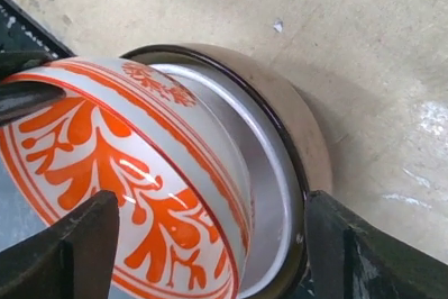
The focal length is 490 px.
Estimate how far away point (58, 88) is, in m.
0.165
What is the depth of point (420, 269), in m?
0.086
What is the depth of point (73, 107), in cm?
20.4
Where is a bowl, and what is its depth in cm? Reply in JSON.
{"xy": [100, 137], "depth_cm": 21.3}
